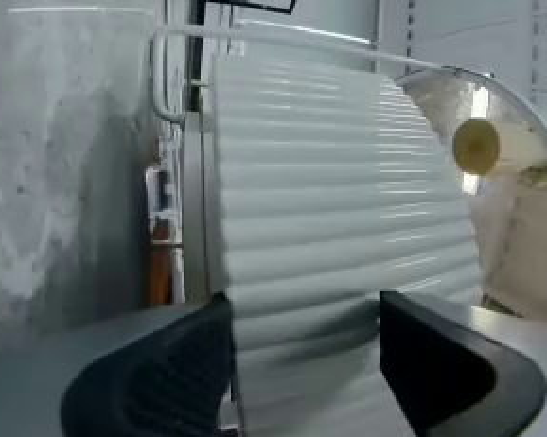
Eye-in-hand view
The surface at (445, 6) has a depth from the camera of 2414 millimetres.
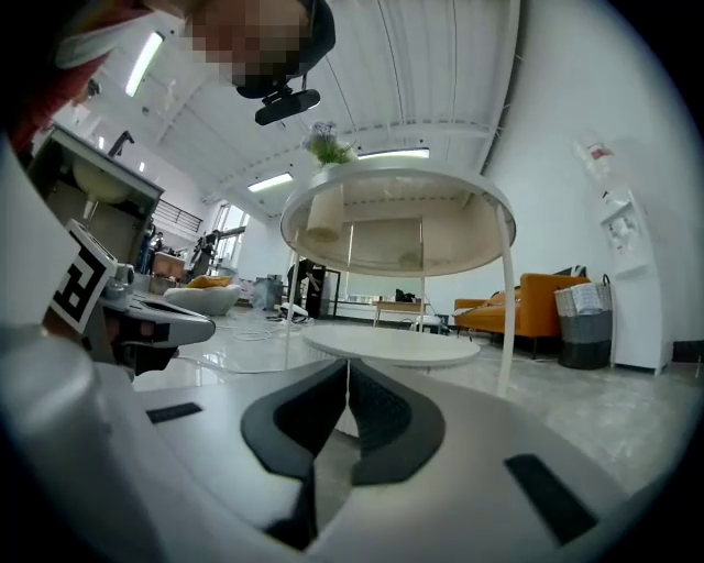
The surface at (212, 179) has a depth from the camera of 2898 millimetres.
